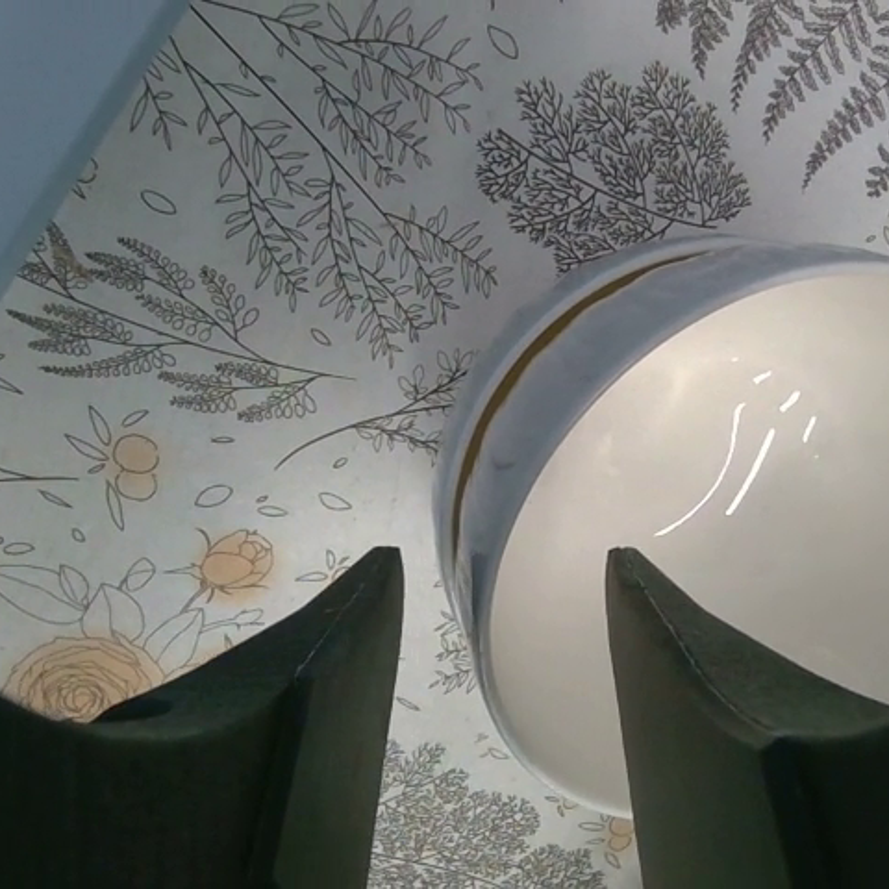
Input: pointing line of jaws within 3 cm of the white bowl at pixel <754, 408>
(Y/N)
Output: N
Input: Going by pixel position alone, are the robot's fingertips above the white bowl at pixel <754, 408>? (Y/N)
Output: N.
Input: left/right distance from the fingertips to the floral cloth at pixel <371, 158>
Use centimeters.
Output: Should be 3.4 cm left.
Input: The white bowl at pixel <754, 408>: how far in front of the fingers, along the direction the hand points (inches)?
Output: Around 2.0 in forward.
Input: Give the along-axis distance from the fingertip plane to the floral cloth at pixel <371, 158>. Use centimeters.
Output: Close to 9.5 cm.
